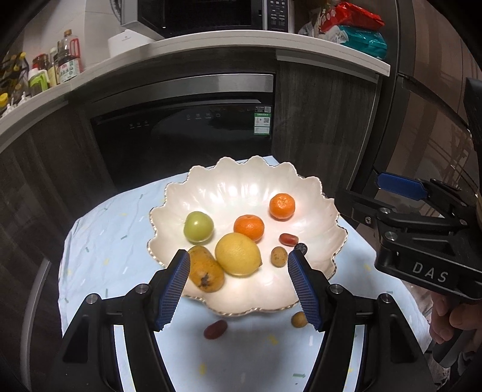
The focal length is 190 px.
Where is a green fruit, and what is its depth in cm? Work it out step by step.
Pixel: (198, 226)
Edges: (184, 223), (212, 231)
Size in pixels = √((212 - 184)² + (231 - 223)²) = 29 px
Real size ≈ 4.3 cm
Depth = focal length × real size / size in pixels = 190 × 4.3 / 29 = 28.2 cm
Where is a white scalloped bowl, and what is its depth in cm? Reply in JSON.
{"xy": [226, 191], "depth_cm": 35.0}
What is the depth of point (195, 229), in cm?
26.2
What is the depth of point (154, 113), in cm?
44.2
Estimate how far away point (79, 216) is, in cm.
45.7
